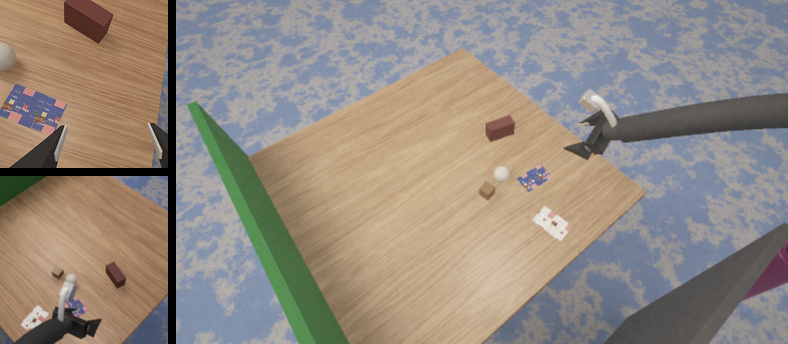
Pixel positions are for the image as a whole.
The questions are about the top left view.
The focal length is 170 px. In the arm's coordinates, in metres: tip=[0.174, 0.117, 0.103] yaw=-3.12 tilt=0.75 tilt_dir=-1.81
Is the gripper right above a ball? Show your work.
Ball: pixel (1, 56)
Where the gripper would land, going straight down: (89, 136)
Offset right in the picture ≈ -0.130 m
Offset up in the picture ≈ 0.107 m
Picture right, in the arm's axes = (cos(yaw), sin(yaw)) = (cos(-3.12), sin(-3.12)) = (-1.000, -0.022)
Picture up, in the arm's axes = (-sin(yaw), cos(yaw)) = (0.022, -1.000)
Move = offset right × picture right + offset up × picture up = -0.130 × (-1.000, -0.022) + 0.107 × (0.022, -1.000) = (0.132, -0.104) m
Target = tip + move = (0.174, 0.117) + (0.132, -0.104) = (0.306, 0.013) m
Distance to move = √(0.132² + (-0.104)²) = 0.168 m
Lined up (within 0.02 m)? 0.168 ≥ 0.02, so no
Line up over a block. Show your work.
Block: pixel (87, 18)
Where the gripper would land, going straight down: (89, 136)
Offset right in the picture ≈ -0.010 m
Offset up in the picture ≈ 0.186 m
Picture right, in the arm's axes = (cos(yaw), sin(yaw)) = (cos(-3.12), sin(-3.12)) = (-1.000, -0.022)
Picture up, in the arm's axes = (-sin(yaw), cos(yaw)) = (0.022, -1.000)
Move = offset right × picture right + offset up × picture up = -0.010 × (-1.000, -0.022) + 0.186 × (0.022, -1.000) = (0.014, -0.186) m
Target = tip + move = (0.174, 0.117) + (0.014, -0.186) = (0.188, -0.069) m
Distance to move = √(0.014² + (-0.186)²) = 0.187 m
Lined up before moving (within 0.02 m)? 0.187 ≥ 0.02, so no
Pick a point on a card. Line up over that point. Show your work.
Card: pixel (32, 109)
Where the gripper would land, going straight down: (89, 136)
Offset right in the picture ≈ -0.087 m
Offset up in the picture ≈ 0.040 m
Picture right, in the arm's axes = (cos(yaw), sin(yaw)) = (cos(-3.12), sin(-3.12)) = (-1.000, -0.022)
Picture up, in the arm's axes = (-sin(yaw), cos(yaw)) = (0.022, -1.000)
Move = offset right × picture right + offset up × picture up = -0.087 × (-1.000, -0.022) + 0.040 × (0.022, -1.000) = (0.088, -0.038) m
Target = tip + move = (0.174, 0.117) + (0.088, -0.038) = (0.262, 0.079) m
Distance to move = √(0.088² + (-0.038)²) = 0.096 m
Lined up before moving (within 0.02 m)? 0.096 ≥ 0.02, so no
